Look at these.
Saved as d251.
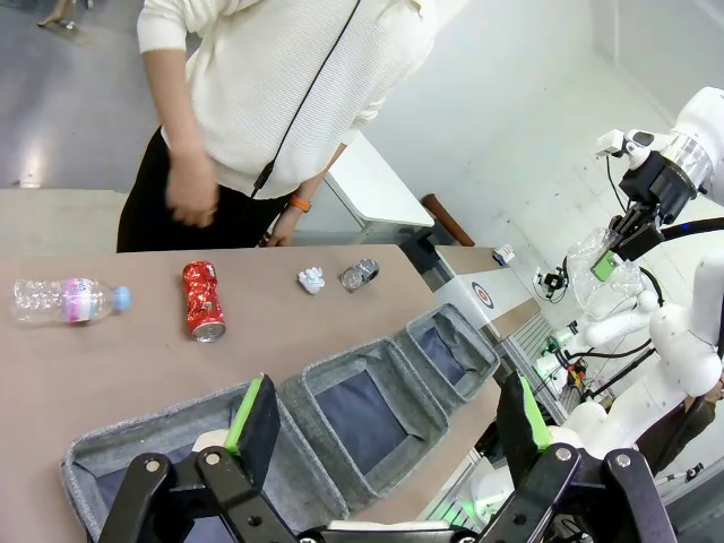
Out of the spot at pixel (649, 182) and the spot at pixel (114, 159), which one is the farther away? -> The spot at pixel (114, 159).
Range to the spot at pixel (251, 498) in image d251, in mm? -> 82 mm.
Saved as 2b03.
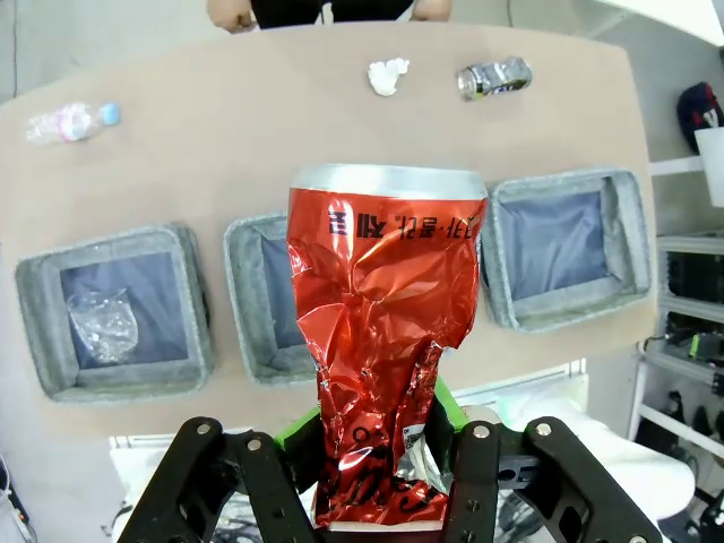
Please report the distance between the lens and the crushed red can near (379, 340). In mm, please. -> 97 mm.
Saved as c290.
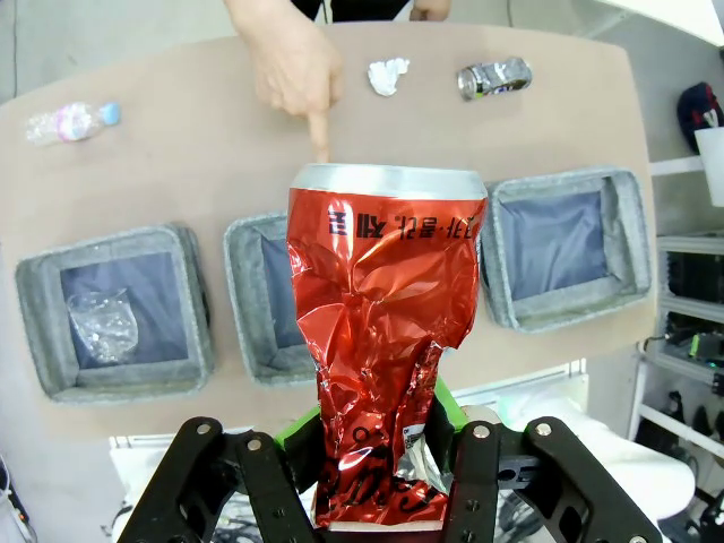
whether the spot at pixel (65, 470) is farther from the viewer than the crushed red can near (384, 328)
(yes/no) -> Yes.
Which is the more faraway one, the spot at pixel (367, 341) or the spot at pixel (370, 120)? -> The spot at pixel (370, 120).
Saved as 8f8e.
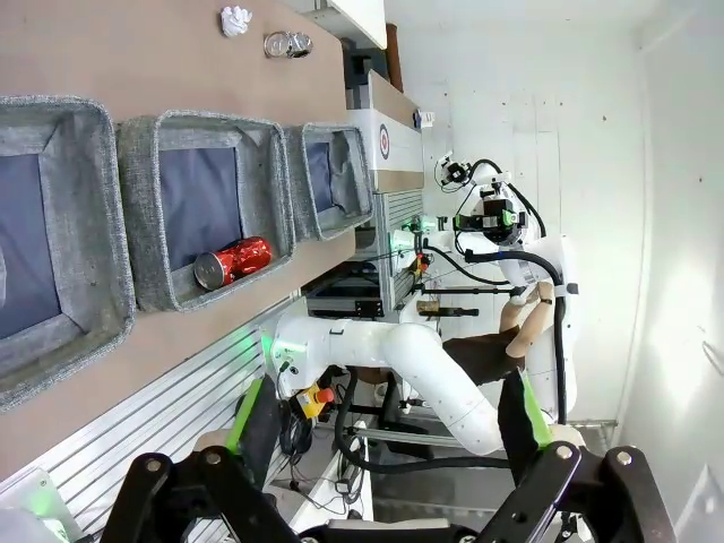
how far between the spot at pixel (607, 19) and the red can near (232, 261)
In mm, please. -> 3389 mm.
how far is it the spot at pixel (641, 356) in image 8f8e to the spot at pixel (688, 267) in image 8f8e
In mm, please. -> 1124 mm.
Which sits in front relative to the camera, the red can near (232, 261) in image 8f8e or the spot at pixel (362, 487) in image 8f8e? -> The red can near (232, 261) in image 8f8e.
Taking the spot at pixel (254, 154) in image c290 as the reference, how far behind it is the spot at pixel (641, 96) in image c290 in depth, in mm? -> 972 mm.
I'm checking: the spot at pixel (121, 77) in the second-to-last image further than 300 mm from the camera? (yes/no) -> Yes.
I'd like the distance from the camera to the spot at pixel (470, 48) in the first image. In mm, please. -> 2075 mm.
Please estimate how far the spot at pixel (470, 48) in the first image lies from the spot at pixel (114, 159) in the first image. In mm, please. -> 2074 mm.
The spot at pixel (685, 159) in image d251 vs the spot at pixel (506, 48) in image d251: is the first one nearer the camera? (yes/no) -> Yes.
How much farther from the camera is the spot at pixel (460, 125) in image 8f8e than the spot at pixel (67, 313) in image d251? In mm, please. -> 2792 mm.
